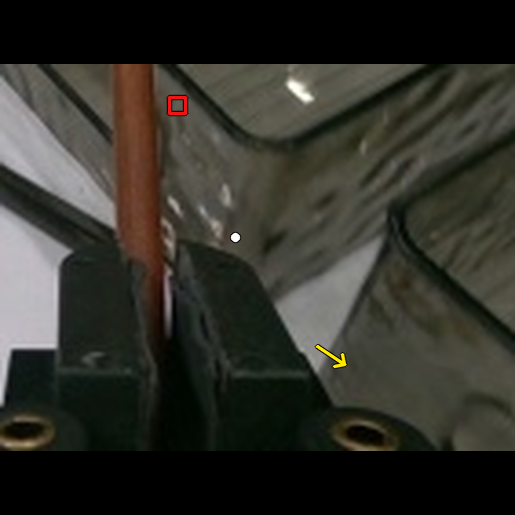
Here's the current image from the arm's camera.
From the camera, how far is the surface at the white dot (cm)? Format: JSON {"estimate_cm": 20.5}
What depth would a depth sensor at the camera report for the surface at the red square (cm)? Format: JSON {"estimate_cm": 18.7}
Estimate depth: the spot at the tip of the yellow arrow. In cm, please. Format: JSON {"estimate_cm": 20.1}
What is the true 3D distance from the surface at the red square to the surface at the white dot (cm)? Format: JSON {"estimate_cm": 3.7}
